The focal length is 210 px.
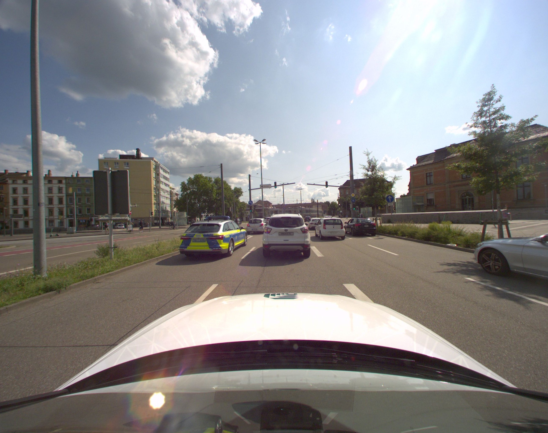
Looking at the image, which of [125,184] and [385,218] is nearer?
[125,184]

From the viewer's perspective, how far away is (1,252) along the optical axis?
11631 mm

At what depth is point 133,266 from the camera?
6.28 m

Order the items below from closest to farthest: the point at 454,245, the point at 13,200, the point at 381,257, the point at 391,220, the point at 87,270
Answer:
the point at 87,270 → the point at 381,257 → the point at 454,245 → the point at 391,220 → the point at 13,200

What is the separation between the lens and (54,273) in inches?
210

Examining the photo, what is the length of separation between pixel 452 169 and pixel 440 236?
3.34 metres

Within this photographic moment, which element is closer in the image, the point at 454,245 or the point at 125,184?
the point at 125,184

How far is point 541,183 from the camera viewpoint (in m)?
28.4

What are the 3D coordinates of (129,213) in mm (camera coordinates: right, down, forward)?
(-5390, -76, 7429)

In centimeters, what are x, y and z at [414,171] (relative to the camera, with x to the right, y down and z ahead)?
(2938, -919, 4395)

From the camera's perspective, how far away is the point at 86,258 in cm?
919

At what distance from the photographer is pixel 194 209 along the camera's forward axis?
75.0 m

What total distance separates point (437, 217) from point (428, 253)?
20.7 meters

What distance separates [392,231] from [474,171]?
7.23 metres

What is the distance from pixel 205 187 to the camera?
249ft

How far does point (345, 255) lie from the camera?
7913mm

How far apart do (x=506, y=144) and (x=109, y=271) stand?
1407cm

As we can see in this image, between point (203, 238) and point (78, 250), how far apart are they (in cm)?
990

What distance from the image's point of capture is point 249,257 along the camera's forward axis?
7.76 meters

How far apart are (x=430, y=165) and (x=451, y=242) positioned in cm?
3996

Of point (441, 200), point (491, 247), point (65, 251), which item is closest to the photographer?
point (491, 247)

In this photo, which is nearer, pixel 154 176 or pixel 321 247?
pixel 321 247

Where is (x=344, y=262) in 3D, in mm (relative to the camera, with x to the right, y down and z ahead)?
(2226, 1551, 6855)
